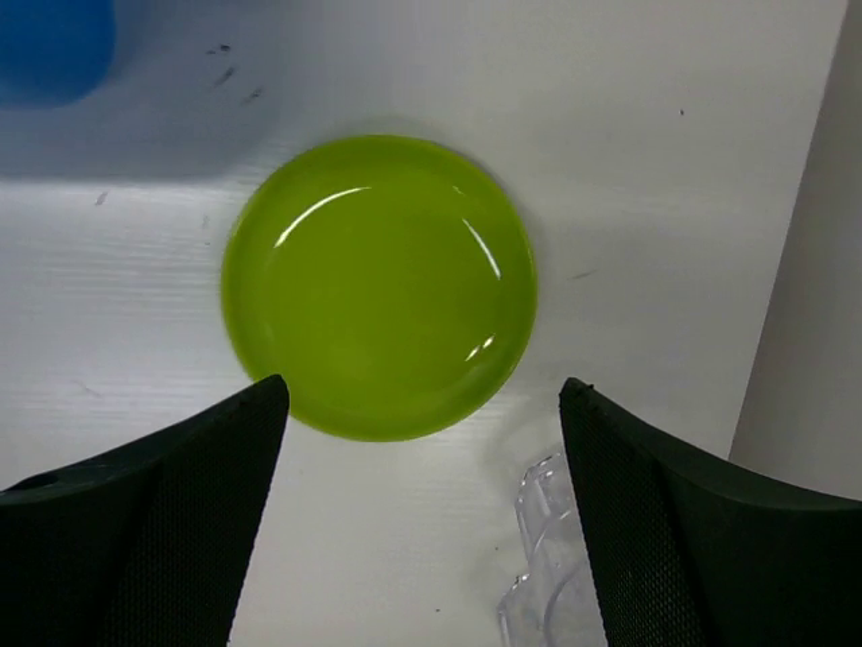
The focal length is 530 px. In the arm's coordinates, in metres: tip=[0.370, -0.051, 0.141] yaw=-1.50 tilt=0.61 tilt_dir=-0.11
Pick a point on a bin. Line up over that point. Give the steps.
Bin: at (54, 47)
Where the gripper would land: (404, 294)
Offset right in the image ≈ -0.141 m
Offset up in the image ≈ 0.107 m
Image right, in the arm's axes = (cos(yaw), sin(yaw)) = (cos(-1.50), sin(-1.50)) = (0.071, -0.997)
Image up, in the arm's axes = (-sin(yaw), cos(yaw)) = (0.997, 0.071)
Move = offset right × image right + offset up × image up = -0.141 × (0.071, -0.997) + 0.107 × (0.997, 0.071) = (0.097, 0.148) m
Goal = tip + move = (0.370, -0.051) + (0.097, 0.148) = (0.467, 0.097) m
Distance to move = √(0.097² + 0.148²) = 0.177 m
Lined up already (within 0.02 m)? 0.177 ≥ 0.02, so no
